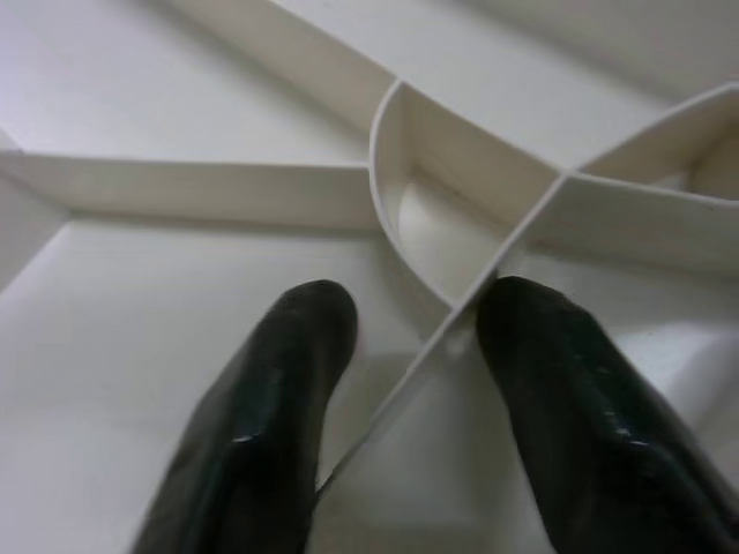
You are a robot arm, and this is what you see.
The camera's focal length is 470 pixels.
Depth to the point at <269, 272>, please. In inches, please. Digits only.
5.1
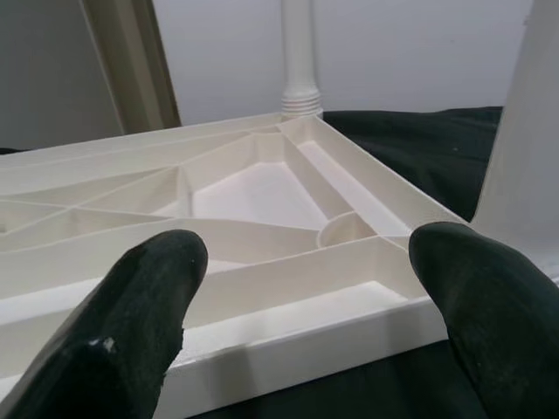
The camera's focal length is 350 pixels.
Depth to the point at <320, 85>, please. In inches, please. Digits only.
18.9
